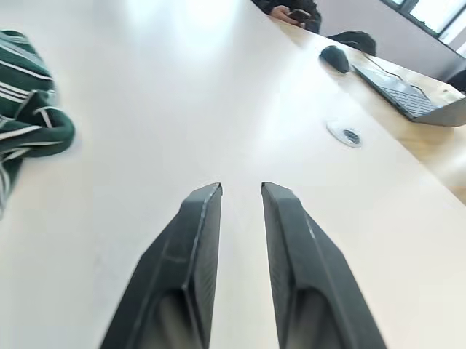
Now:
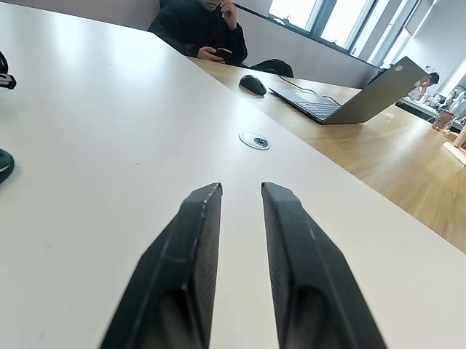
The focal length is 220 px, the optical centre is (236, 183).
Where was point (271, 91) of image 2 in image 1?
[354, 69]
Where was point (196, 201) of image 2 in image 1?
on the gripper
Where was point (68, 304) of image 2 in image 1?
out of view
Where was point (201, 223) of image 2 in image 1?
on the gripper
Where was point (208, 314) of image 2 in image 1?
on the gripper
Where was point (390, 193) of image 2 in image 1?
out of view
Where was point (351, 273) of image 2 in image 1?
on the gripper
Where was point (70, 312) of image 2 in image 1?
out of view
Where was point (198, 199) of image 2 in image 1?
on the gripper
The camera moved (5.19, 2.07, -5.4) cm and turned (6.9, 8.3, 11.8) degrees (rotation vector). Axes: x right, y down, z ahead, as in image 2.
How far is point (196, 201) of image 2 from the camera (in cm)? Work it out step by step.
Match in image 1: it moves with the camera, so can't triangulate
Depth by eye: about 7.8 cm
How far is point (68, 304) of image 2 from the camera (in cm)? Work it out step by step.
Match in image 1: out of view, so can't triangulate
Depth by eye: about 12.6 cm
